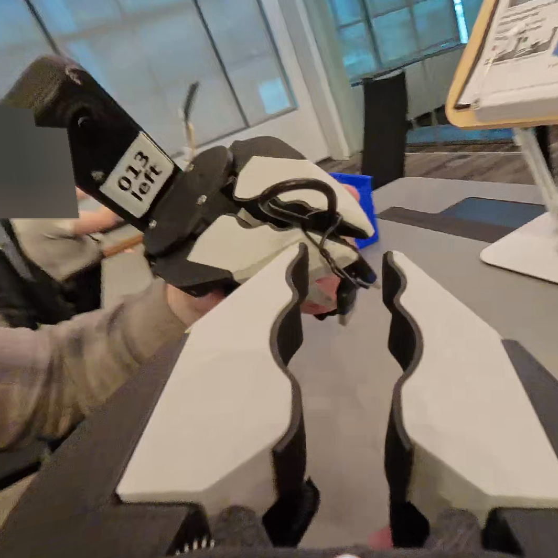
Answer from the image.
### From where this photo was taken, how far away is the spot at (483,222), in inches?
The depth is 22.6 inches.

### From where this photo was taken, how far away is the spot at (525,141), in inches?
The depth is 16.5 inches.

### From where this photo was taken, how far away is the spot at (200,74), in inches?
The depth is 203.2 inches.

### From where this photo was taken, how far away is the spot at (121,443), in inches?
The depth is 2.9 inches.

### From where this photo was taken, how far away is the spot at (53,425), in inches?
The depth is 17.5 inches.

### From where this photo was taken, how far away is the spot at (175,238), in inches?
The depth is 9.0 inches.

